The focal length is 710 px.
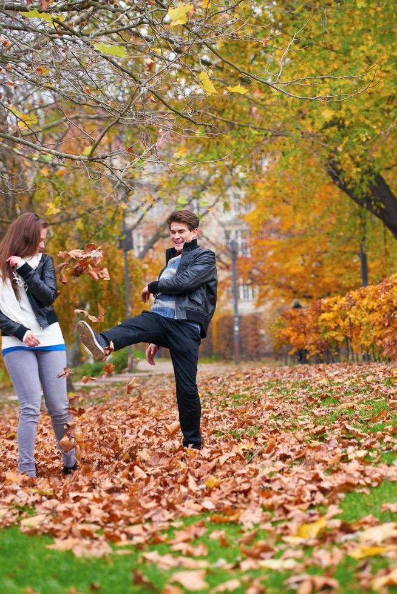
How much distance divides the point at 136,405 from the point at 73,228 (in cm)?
912

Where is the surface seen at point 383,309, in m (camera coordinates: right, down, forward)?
(3.04, 0.20, 11.61)

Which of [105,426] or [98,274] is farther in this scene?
[105,426]

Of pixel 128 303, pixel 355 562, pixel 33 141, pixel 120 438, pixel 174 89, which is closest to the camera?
pixel 355 562

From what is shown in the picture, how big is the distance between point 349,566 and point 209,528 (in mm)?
1068

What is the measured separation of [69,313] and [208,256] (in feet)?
46.9

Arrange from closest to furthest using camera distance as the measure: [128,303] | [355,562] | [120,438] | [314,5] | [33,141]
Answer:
1. [355,562]
2. [120,438]
3. [33,141]
4. [314,5]
5. [128,303]

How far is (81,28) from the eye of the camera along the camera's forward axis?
783cm

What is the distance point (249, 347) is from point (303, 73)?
2076 cm

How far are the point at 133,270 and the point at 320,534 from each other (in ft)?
63.4

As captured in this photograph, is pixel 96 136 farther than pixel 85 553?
Yes

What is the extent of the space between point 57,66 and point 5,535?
486cm

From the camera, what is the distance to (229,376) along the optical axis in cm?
1473

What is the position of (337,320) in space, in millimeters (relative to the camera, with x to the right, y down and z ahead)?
(2998, 505, 15242)

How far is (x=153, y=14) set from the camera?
8031mm

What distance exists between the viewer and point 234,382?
1286 cm

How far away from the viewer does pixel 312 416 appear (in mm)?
7066

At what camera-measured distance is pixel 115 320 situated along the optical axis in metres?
21.1

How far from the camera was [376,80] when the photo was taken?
41.1 feet

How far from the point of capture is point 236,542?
3572 millimetres

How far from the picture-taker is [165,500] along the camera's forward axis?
434 centimetres

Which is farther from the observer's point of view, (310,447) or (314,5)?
(314,5)

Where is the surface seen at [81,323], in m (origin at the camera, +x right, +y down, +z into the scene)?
(-0.87, 0.20, 5.23)
